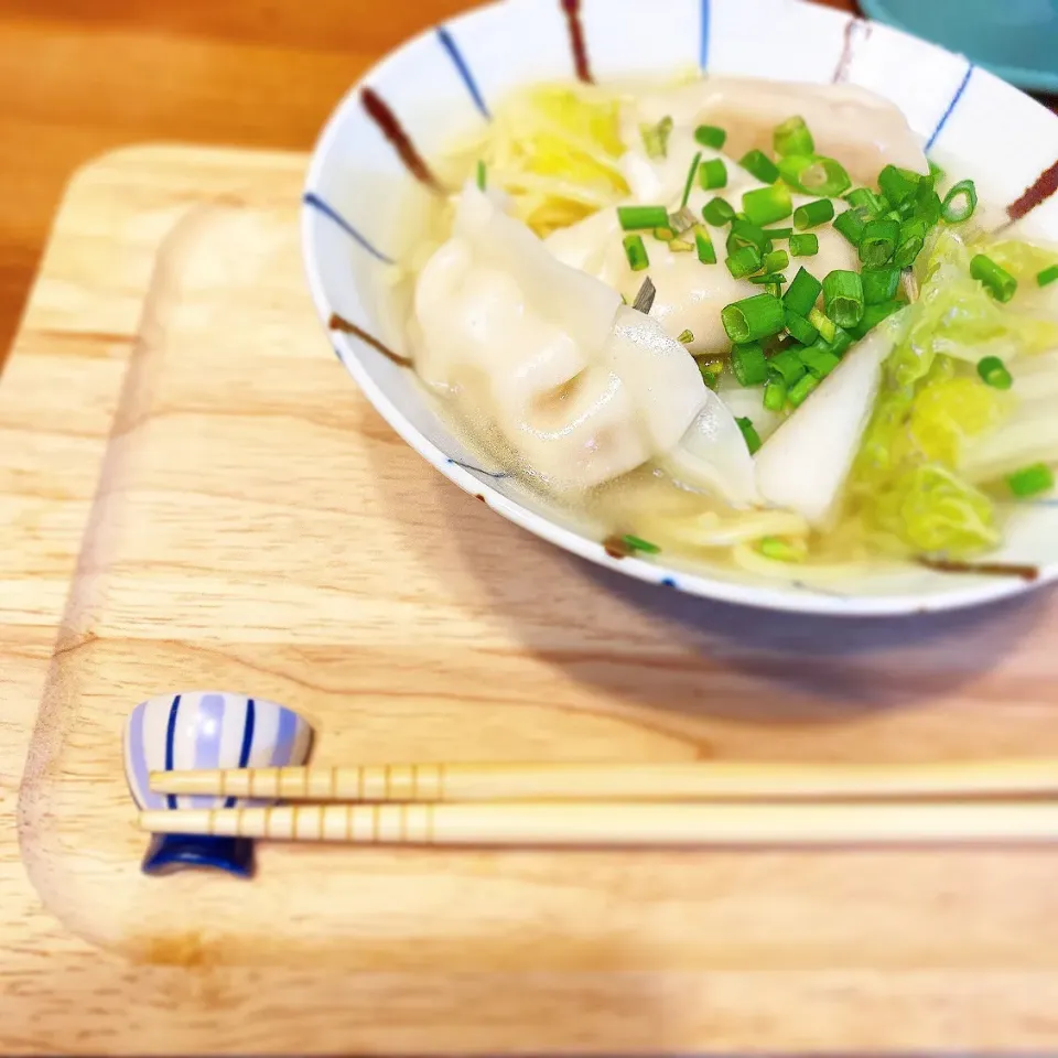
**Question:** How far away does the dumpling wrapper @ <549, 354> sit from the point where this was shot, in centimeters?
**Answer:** I'd estimate 29.9 centimeters.

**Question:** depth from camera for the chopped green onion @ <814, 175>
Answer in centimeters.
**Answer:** The depth is 32.9 centimeters.

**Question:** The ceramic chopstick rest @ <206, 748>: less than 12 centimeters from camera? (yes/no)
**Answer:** no

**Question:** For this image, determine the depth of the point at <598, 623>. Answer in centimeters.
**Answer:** It's about 29.6 centimeters away.

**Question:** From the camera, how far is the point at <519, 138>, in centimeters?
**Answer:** I'd estimate 35.3 centimeters.

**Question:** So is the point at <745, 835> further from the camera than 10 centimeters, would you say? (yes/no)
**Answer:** yes

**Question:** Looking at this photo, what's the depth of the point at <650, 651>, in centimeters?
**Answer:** Close to 29.2 centimeters.

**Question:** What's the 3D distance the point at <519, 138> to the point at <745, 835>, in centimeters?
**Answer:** It comes to 19.1 centimeters.

